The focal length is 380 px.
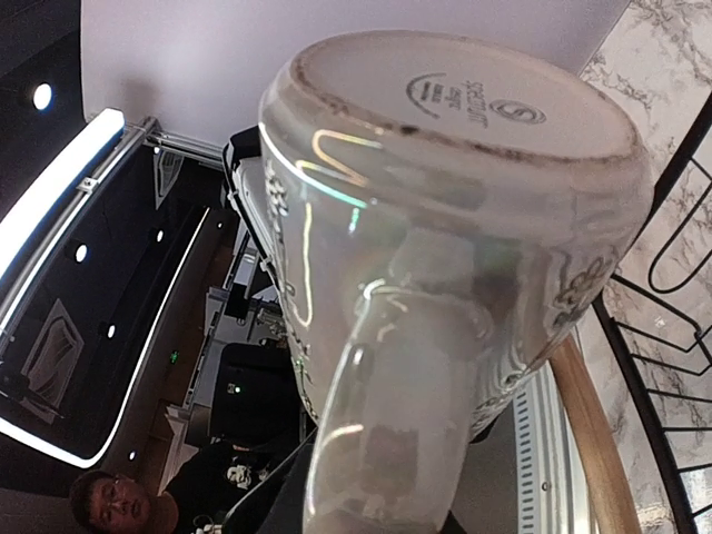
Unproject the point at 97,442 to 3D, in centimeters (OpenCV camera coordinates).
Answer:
(-277.6, 197.8, 331.9)

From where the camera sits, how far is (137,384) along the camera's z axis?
393.9 centimetres

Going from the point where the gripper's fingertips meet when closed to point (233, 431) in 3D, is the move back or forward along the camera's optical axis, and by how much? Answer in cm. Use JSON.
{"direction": "forward", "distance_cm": 13.5}

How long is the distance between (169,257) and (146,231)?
458mm

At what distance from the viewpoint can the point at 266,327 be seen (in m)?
3.567

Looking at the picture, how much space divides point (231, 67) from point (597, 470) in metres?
0.759

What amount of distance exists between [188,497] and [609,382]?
1.090m

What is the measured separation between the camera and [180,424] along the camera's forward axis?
308.7 centimetres

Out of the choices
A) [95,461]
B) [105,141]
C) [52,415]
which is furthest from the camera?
[95,461]

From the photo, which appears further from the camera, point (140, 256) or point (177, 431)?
point (140, 256)

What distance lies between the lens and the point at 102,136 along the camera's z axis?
1.973ft

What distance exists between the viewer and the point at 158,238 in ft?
14.953

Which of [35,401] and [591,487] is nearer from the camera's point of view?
[591,487]

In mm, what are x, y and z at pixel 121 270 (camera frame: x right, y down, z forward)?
(-2612, 80, 3926)

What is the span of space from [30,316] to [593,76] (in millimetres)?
3416

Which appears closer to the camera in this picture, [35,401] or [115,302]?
[35,401]

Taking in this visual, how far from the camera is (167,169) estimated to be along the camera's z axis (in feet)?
11.949

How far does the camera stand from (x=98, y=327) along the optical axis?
352.3 cm

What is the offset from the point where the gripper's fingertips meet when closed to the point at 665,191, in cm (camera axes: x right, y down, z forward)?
(19.6, -9.6, 8.4)

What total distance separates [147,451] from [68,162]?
193.17 inches

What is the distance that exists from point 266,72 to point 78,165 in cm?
38.2

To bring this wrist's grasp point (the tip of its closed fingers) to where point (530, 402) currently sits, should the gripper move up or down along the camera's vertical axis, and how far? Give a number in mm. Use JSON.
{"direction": "down", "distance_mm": 125}

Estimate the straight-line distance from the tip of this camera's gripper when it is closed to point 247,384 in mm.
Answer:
163

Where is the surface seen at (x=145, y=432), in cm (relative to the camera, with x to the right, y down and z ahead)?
(-265.4, 220.7, 423.1)

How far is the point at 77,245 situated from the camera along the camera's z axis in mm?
2594

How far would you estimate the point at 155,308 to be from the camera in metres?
4.195

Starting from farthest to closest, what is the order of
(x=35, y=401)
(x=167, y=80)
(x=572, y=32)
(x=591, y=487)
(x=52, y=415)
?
1. (x=52, y=415)
2. (x=35, y=401)
3. (x=167, y=80)
4. (x=572, y=32)
5. (x=591, y=487)
